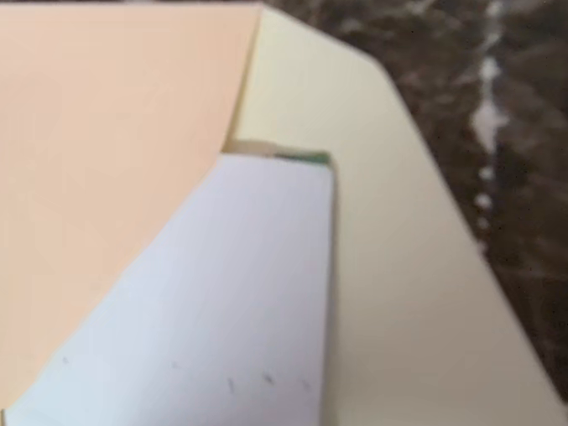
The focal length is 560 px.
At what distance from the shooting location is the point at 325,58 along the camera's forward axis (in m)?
0.079

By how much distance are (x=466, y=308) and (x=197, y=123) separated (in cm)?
4.5

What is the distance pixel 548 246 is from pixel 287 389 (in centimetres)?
4.1

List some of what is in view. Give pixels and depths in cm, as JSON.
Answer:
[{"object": "letter", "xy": [201, 363], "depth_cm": 9.2}, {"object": "envelope", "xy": [2, 164], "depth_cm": 9.6}]

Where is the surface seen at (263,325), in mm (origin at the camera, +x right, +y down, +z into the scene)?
(-4, 16, 88)

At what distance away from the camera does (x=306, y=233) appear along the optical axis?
84 millimetres

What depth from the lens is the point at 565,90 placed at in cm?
7.4

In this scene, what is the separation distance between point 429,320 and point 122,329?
50 millimetres

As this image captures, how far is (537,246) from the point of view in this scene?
79 millimetres

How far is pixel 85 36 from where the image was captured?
0.087 meters

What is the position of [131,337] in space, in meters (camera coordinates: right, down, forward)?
(-0.027, 0.020, 0.095)

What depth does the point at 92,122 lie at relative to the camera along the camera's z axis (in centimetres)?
8.9

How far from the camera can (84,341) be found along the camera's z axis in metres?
0.099

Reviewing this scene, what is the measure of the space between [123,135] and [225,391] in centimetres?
4.2

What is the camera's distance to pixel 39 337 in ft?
0.333
